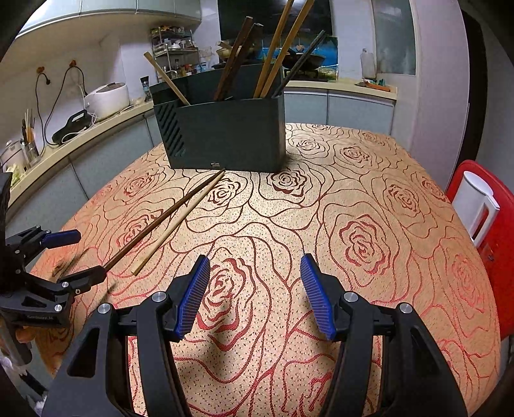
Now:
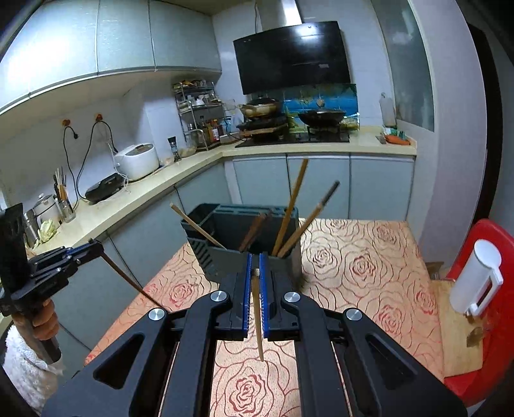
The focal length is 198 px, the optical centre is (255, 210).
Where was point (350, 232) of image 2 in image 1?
[334, 132]
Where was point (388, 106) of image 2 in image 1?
[369, 61]
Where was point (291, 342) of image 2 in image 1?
[284, 211]
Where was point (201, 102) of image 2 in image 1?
[178, 46]
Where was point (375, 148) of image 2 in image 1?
[354, 88]
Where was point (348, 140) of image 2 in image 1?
[326, 81]
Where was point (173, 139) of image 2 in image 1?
[146, 78]
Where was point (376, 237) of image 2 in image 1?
[363, 138]
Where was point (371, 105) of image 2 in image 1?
[351, 60]
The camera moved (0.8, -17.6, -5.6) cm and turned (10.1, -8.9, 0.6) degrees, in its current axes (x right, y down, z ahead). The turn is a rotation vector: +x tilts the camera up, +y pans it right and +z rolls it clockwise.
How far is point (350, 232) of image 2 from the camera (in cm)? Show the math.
In image 1: (334, 132)
Lens distortion: too large to triangulate
Estimated depth ≈ 48.3 cm
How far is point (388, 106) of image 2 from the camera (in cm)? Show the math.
In image 1: (369, 61)
Lens distortion: too large to triangulate
Estimated depth ≈ 101.5 cm
